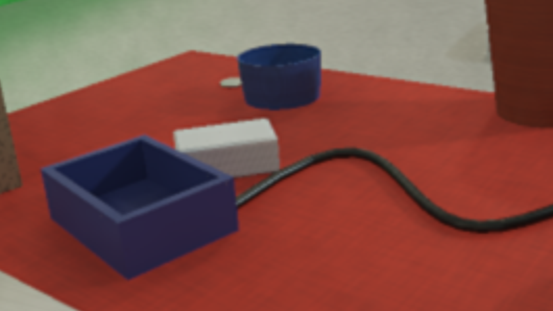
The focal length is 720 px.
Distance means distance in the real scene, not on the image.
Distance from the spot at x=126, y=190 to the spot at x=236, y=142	5.8 cm
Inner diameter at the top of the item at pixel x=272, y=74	5.3 cm
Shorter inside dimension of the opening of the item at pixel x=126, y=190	4.6 cm
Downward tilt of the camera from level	23 deg
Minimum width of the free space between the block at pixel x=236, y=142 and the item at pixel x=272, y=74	6.5 cm
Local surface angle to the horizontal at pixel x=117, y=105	0 deg
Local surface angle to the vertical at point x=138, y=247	0 deg
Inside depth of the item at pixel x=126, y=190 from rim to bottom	2.1 cm
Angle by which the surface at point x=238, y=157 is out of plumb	0 deg
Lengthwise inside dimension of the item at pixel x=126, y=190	6.7 cm
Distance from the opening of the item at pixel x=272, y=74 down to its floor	2.2 cm
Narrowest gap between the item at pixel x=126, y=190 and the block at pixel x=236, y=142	0.6 cm
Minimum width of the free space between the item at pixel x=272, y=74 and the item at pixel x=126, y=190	11.0 cm
